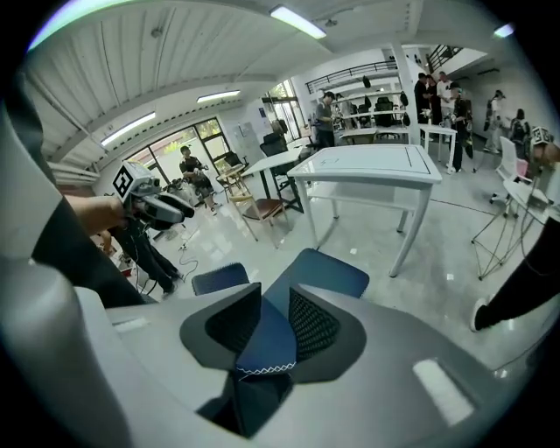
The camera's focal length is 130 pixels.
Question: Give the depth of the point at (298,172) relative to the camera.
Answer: 758 mm.

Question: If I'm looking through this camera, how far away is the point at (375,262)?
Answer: 895 mm.

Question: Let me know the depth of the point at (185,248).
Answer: 2206 mm.

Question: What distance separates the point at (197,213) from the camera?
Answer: 3478 mm.

